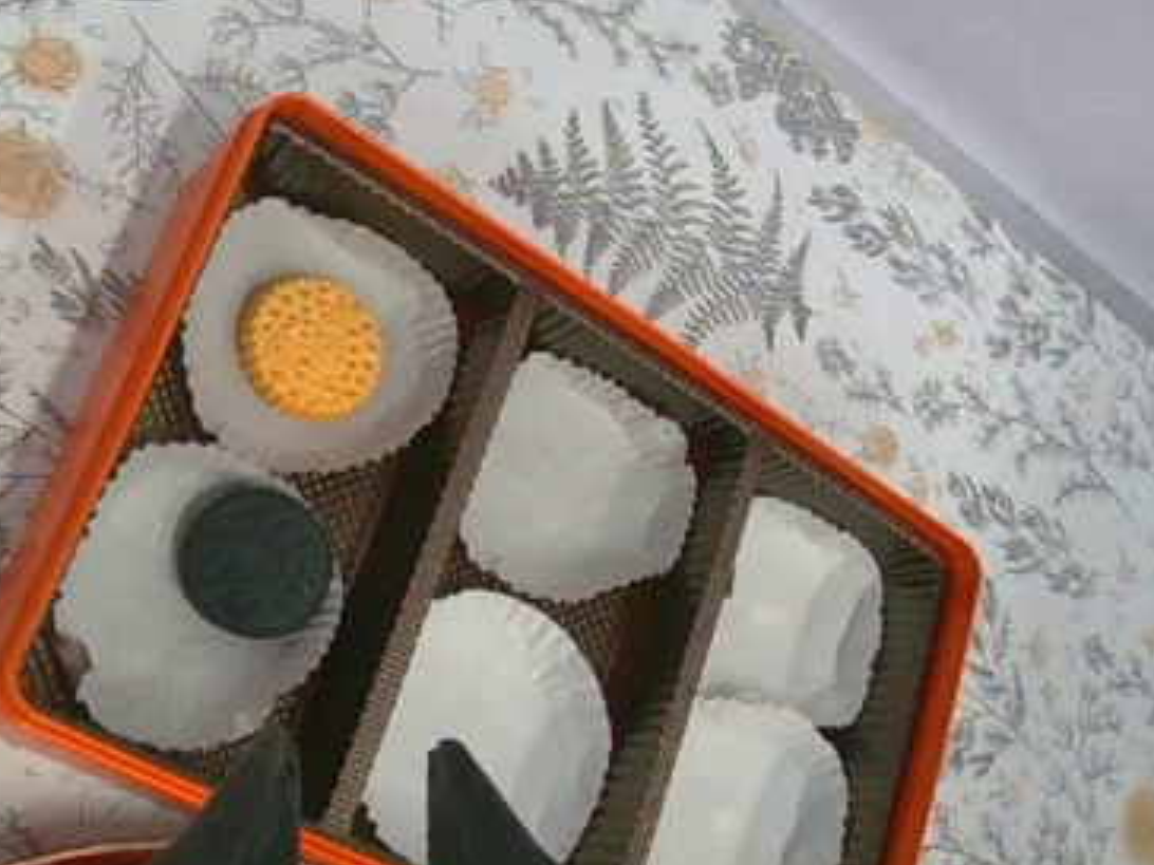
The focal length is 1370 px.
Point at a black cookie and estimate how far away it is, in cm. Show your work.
Position in the image: (255, 549)
Edges: (184, 526), (325, 597)
Size in the image = √((325 − 184)² + (597 − 526)²) = 158 px
Actual size ≈ 4.8 cm
Distance = focal length × actual size ÷ size in the image = 1370 × 4.8 ÷ 158 = 41.6 cm
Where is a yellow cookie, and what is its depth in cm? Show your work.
Position in the image: (309, 334)
Edges: (239, 348), (382, 348)
Size in the image = 382 − 239 = 143 px
Actual size ≈ 4.8 cm
Distance = focal length × actual size ÷ size in the image = 1370 × 4.8 ÷ 143 = 46.0 cm
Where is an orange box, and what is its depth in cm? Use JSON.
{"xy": [293, 137], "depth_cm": 41.7}
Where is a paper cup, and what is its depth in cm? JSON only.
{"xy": [496, 692], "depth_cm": 45.9}
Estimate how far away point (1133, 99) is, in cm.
58.3
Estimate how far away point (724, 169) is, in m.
0.56
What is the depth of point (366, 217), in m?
0.44
